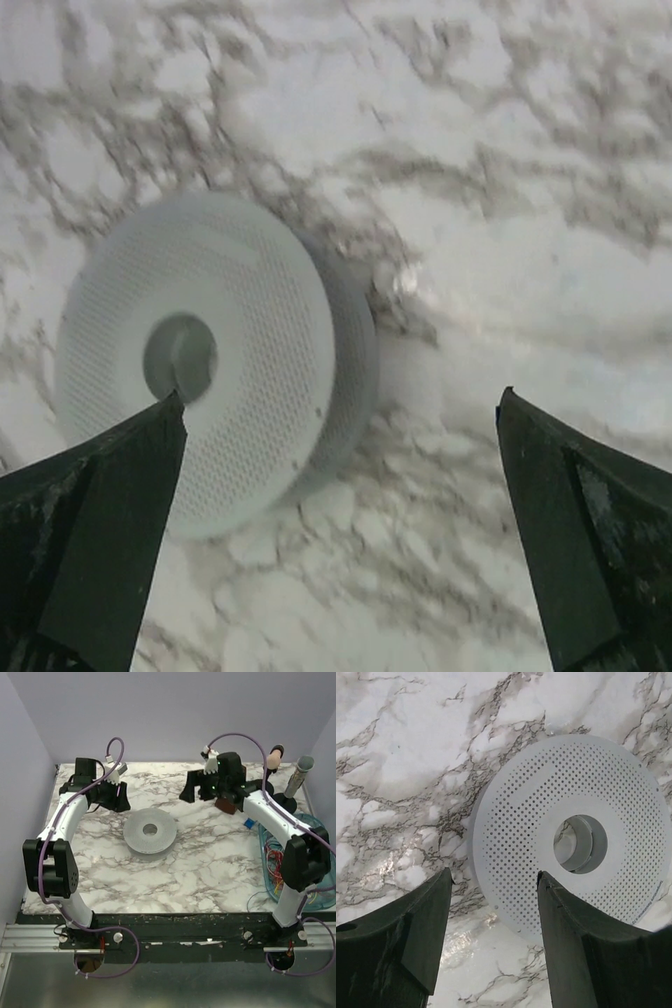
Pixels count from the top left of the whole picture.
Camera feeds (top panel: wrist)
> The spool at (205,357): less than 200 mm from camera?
Nope
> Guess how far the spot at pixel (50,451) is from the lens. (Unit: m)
It's 0.451 m away.
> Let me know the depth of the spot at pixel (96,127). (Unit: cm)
46.2 cm, roughly.
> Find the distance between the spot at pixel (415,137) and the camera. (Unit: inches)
Depth: 13.5 in.
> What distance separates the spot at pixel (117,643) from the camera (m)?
Depth: 0.110 m.
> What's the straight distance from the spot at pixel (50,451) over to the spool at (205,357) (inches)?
Straight line: 7.8 in.
